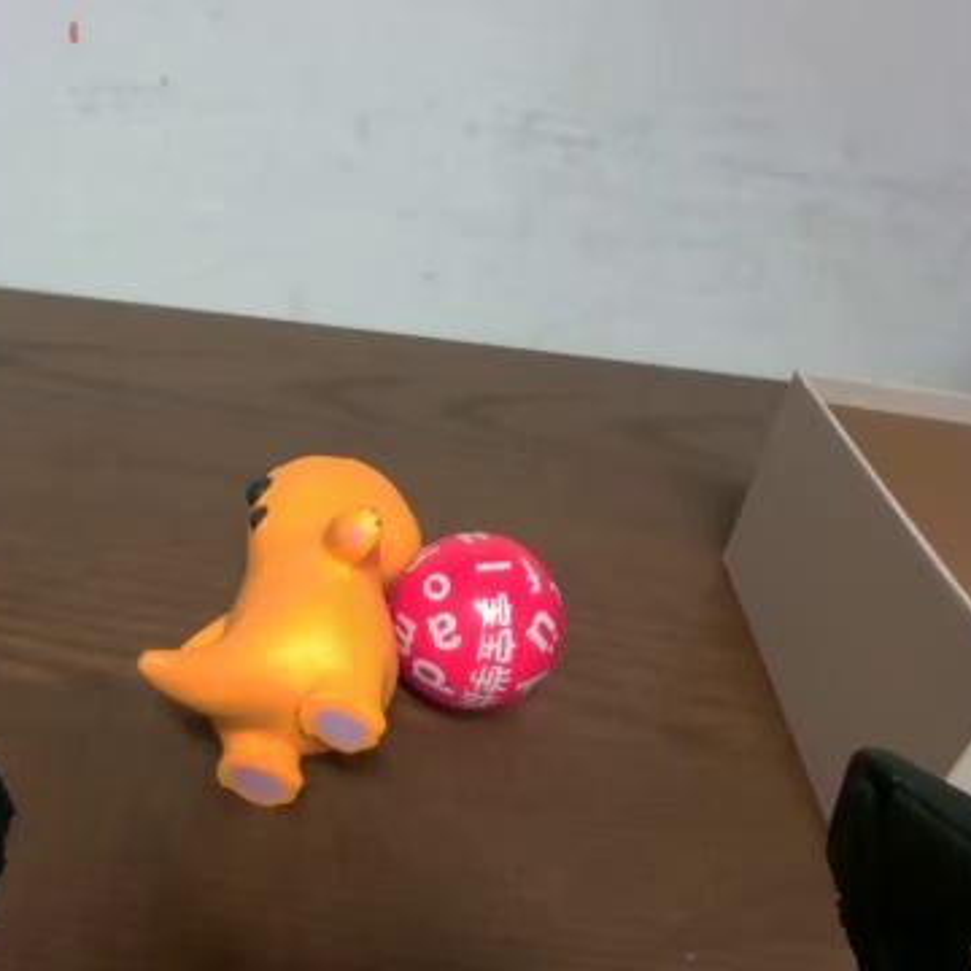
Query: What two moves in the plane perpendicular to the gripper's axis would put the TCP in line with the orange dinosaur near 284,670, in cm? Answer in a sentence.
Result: Aligning the claw with the orange dinosaur near 284,670 in the tool frame takes 3.4 cm left and 8.6 cm down.
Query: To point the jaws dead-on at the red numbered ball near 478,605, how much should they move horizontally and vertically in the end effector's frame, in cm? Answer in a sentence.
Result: To line the gripper up with the red numbered ball near 478,605 in its own frame, it should move 2.5 cm right and 9.1 cm down.
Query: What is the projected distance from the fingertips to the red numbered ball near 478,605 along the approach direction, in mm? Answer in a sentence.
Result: The approach-axis offset between the TCP and the red numbered ball near 478,605 is 174 mm.
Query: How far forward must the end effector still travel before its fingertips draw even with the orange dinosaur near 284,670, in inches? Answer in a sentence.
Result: Measured along the approach axis, the fingertips are short of the orange dinosaur near 284,670 by 5.3 in.
